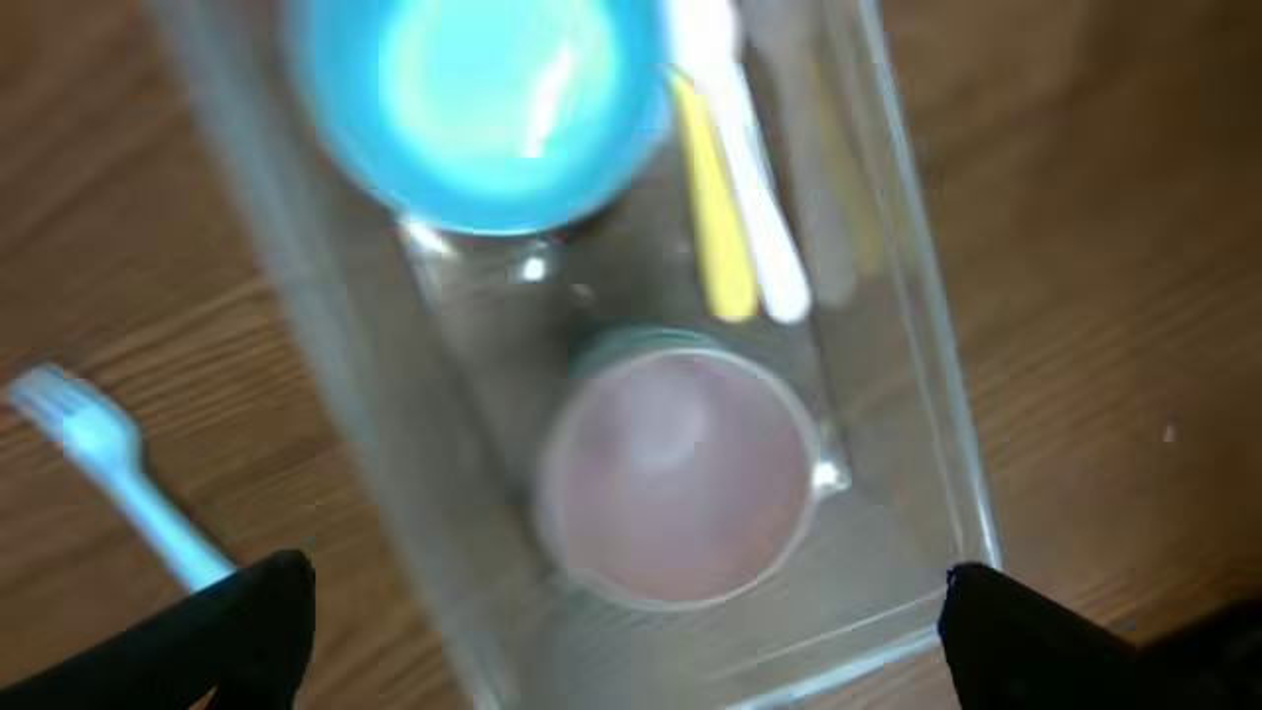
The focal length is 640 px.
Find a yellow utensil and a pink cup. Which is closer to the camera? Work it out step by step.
Yellow utensil: at (714, 217), depth: about 27.7 cm
Pink cup: at (669, 474), depth: about 18.4 cm
Depths: 18.4 < 27.7
Answer: pink cup
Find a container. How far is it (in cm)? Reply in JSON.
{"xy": [925, 395], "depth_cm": 30.9}
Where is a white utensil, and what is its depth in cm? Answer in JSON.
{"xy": [771, 217], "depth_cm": 27.9}
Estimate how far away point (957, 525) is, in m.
0.324
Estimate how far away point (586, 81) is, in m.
0.255
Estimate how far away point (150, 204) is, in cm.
26.7
